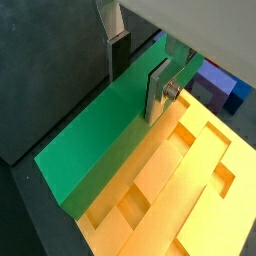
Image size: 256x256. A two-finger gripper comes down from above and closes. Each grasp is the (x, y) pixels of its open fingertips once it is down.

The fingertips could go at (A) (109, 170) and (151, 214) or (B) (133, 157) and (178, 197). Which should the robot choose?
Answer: B

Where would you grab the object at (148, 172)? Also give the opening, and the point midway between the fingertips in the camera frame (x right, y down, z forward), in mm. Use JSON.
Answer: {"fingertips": [[144, 154], [174, 189]], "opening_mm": 56, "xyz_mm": [48, 45, 225]}

